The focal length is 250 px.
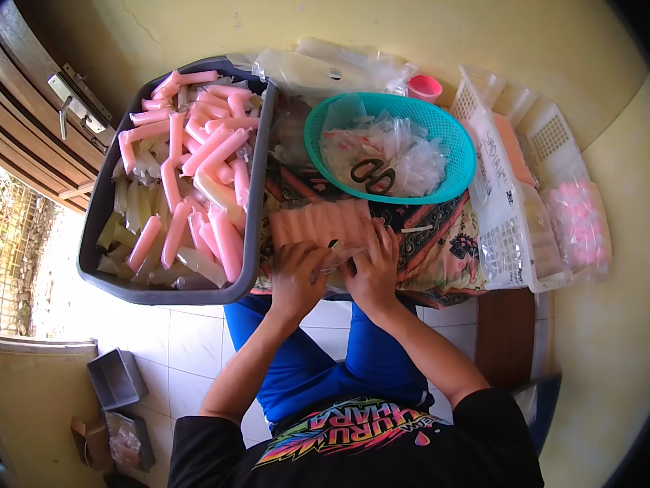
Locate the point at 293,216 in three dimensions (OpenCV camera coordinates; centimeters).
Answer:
(-5.5, -4.9, 44.1)

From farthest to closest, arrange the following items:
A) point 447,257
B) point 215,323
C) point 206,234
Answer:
point 215,323 > point 447,257 > point 206,234

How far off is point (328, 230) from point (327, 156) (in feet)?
0.454

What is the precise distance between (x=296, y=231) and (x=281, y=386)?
1.141 ft

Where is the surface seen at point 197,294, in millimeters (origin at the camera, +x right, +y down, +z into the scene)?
(-156, 63, 277)

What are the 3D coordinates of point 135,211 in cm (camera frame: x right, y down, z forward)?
(-33.8, -5.9, 35.4)

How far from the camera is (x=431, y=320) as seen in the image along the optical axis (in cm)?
109.6

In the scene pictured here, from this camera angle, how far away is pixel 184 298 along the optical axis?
27.4cm

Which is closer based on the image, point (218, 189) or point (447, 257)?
point (218, 189)

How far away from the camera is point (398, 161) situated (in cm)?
45.0

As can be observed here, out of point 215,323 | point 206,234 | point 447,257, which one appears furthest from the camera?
point 215,323

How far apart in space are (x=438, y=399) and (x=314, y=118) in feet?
2.180

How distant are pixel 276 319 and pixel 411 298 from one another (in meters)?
0.302

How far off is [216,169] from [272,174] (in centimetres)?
12.2

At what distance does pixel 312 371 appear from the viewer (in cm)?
53.0

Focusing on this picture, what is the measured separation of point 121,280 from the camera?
33.1 cm

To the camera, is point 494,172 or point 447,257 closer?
point 494,172

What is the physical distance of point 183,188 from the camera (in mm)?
406

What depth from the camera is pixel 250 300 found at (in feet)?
1.908

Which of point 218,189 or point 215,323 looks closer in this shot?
point 218,189

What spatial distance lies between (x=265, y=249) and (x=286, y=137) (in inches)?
9.02

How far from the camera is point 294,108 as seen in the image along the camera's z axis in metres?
0.497

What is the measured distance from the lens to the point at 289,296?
1.201 feet
